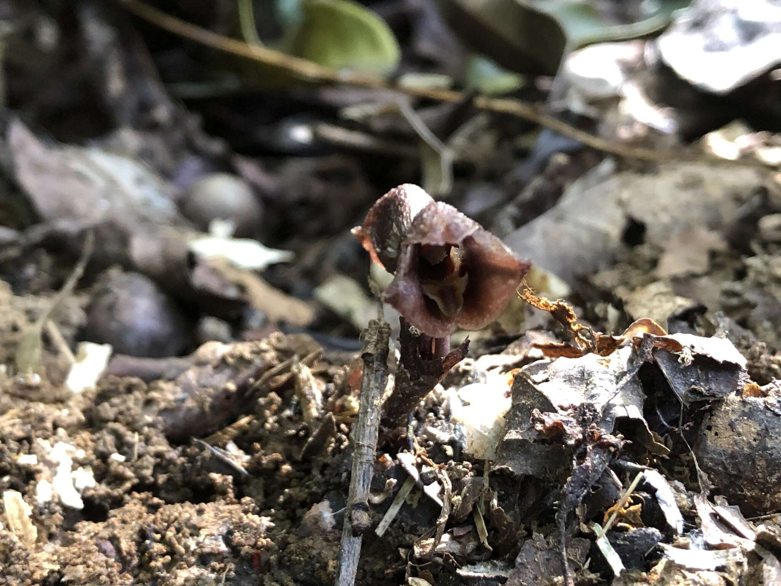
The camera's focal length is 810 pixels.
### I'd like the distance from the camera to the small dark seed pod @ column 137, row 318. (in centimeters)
about 13.5 cm

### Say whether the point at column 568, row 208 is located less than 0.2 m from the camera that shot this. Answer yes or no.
yes

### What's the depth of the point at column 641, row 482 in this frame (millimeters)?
about 86 mm

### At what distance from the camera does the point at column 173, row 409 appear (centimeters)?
about 10.6 cm

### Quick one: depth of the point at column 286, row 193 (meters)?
about 0.193 m

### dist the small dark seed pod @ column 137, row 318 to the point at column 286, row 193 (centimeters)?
about 6.6 cm

